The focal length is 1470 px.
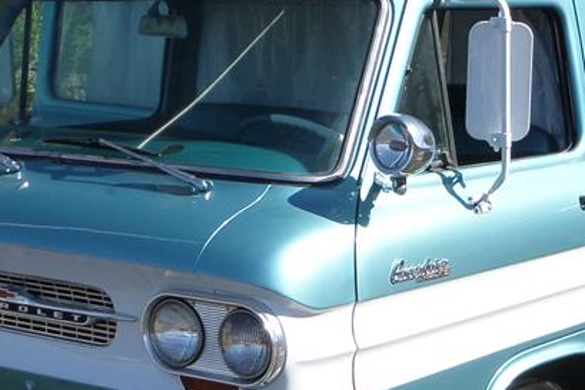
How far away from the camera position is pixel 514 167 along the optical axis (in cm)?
460

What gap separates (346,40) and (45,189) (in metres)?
0.98

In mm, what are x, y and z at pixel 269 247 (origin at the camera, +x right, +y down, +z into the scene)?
(-58, 135, 3765)

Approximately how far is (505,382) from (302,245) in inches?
37.8

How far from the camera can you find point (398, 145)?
401cm

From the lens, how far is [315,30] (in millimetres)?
4438

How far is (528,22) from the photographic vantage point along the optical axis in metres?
4.85

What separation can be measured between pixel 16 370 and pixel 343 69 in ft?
4.22

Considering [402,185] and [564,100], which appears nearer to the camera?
[402,185]

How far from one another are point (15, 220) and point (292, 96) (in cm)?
89

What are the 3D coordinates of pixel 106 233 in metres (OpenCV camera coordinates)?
(-0.50, 0.10, 3.99)

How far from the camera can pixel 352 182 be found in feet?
13.3

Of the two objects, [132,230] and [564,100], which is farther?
[564,100]

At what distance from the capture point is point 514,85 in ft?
13.7

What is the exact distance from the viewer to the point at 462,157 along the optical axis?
14.7 feet

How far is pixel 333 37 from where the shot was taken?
14.4ft

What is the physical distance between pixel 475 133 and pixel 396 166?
316mm

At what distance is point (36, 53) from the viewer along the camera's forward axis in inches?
197

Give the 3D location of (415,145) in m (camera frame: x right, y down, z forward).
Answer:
(0.33, -0.14, 4.01)

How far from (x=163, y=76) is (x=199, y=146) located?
0.37 metres
